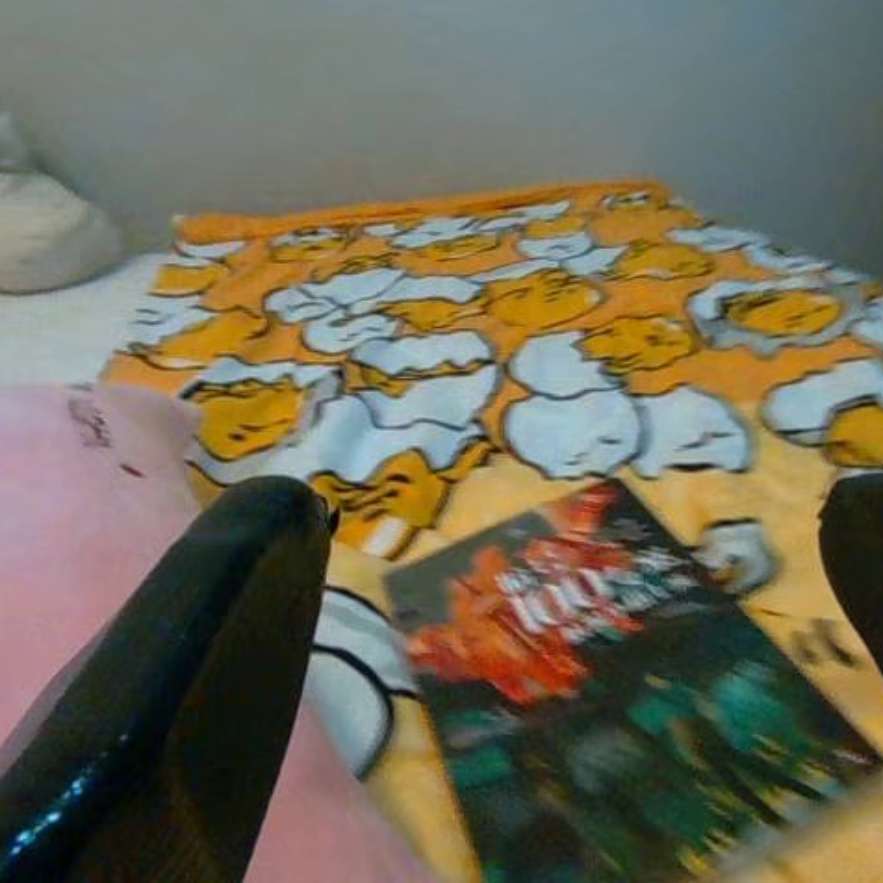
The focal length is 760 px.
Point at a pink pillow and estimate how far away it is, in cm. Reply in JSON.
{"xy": [62, 494], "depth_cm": 28.0}
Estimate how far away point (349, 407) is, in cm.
60.4
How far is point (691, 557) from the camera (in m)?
0.353
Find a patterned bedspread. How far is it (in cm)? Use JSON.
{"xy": [444, 362], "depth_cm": 67.6}
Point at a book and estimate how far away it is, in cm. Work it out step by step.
Pixel: (629, 735)
Endpoints: (446, 766), (763, 634)
Span in pixels = √((763 - 446)² + (766 - 634)²) = 343 px
Actual span ≈ 13.7 cm
Depth = focal length × actual span / span in pixels = 760 × 13.7 / 343 = 30.4 cm
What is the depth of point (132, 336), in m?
0.790
